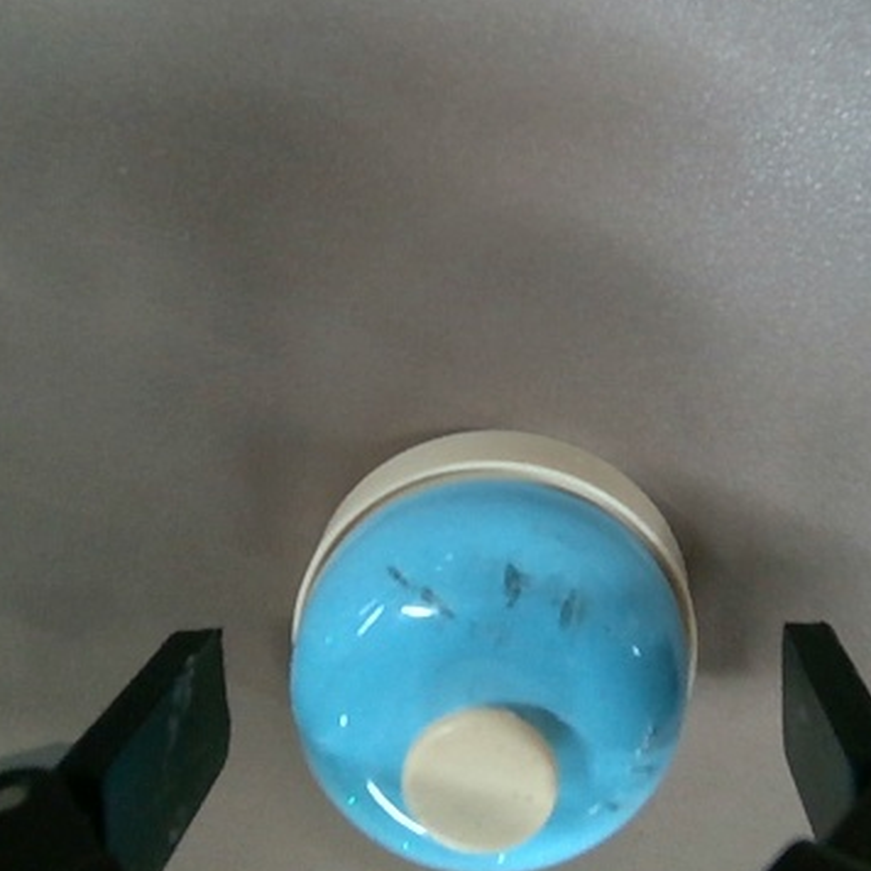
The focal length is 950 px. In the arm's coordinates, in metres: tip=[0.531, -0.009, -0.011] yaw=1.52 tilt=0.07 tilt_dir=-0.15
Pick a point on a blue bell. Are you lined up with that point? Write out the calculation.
Blue bell: at (492, 688)
Spot straight below the gripper: (503, 644)
Offset right in the image ≈ 0.001 m
Offset up in the image ≈ 0.018 m (measured in the arm's xy plane; from this camera angle, the point appears below the landing spot)
Image right, in the arm's axes = (cos(yaw), sin(yaw)) = (cos(1.52), sin(1.52)) = (0.051, 0.999)
Image up, in the arm's axes = (-sin(yaw), cos(yaw)) = (-0.999, 0.051)
Move = offset right × image right + offset up × image up = 0.001 × (0.051, 0.999) + 0.018 × (-0.999, 0.051) = (-0.018, 0.002) m
New position = tip + move = (0.531, -0.009) + (-0.018, 0.002) = (0.513, -0.007) m
Distance to move = √((-0.018)² + 0.002²) = 0.018 m
Lined up (within 0.02 m)? 0.018 < 0.02, so yes
